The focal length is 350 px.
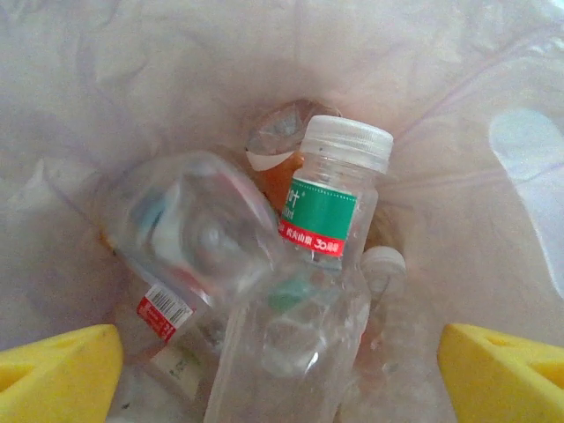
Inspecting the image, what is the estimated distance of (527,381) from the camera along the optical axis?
62 millimetres

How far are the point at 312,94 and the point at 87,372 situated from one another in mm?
168

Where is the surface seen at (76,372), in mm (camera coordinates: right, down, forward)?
(-43, 34, 74)

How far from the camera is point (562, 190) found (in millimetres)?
140

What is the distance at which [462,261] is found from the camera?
0.197 metres

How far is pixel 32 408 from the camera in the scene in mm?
61

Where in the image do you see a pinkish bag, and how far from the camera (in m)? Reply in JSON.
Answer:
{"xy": [132, 62], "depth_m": 0.150}

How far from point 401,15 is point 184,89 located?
0.357 feet

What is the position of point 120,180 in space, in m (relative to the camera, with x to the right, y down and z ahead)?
(-0.096, -0.020, 0.212)

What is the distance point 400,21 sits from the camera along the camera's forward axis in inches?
5.75

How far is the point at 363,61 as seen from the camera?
16.7 centimetres

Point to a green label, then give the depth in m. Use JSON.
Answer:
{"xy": [330, 194], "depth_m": 0.147}

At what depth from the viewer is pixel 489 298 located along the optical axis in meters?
0.179

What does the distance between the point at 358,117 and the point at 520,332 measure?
13.7 cm

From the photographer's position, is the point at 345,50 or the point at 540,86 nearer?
the point at 540,86

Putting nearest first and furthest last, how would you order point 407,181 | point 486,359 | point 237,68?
point 486,359 → point 237,68 → point 407,181

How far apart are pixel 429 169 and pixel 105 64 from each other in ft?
0.561

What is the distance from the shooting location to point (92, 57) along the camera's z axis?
0.440 feet

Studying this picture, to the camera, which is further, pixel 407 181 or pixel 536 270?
pixel 407 181

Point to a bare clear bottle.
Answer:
[291,344]
